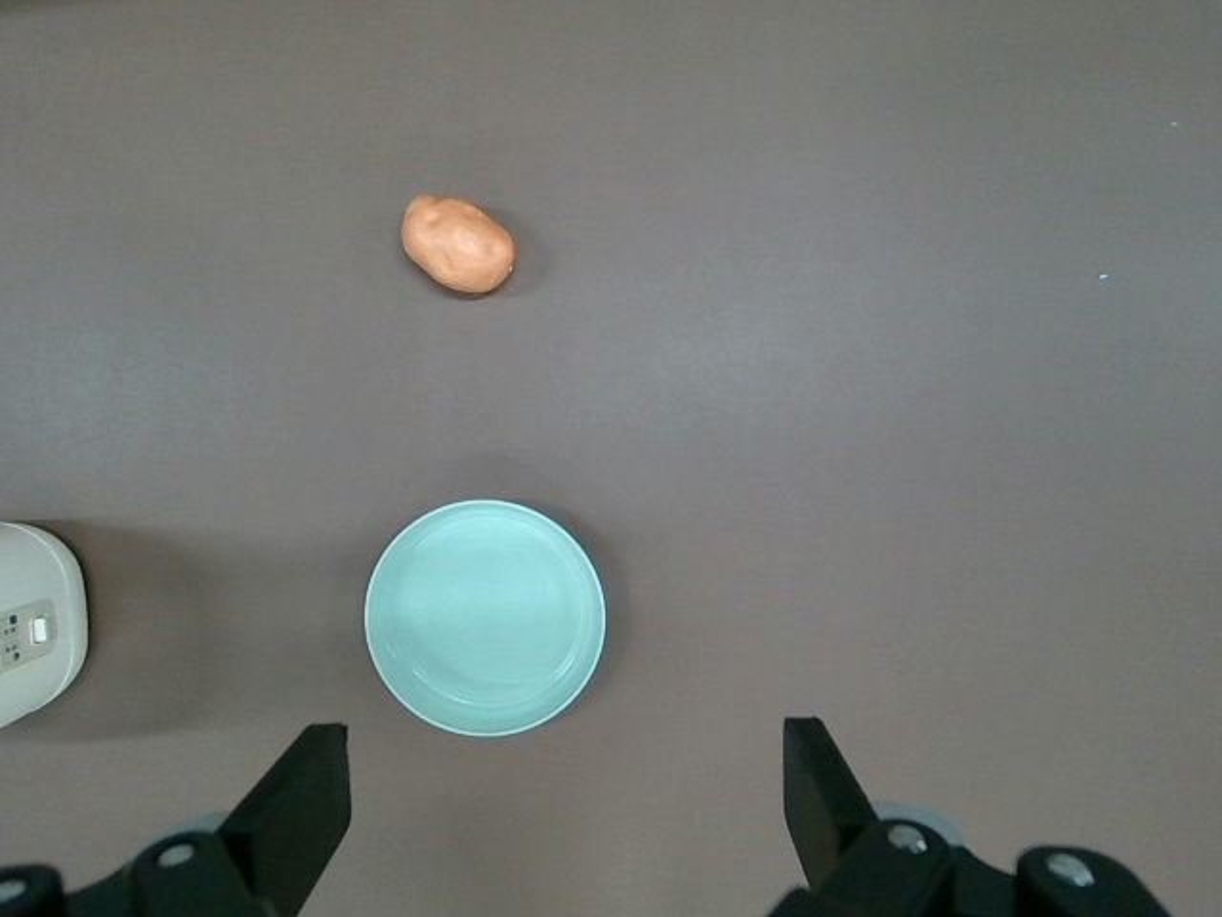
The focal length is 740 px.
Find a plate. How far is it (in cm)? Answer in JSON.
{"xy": [485, 610], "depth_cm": 62.5}
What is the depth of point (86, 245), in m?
0.616
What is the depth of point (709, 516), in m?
0.634
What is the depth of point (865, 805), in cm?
10.7
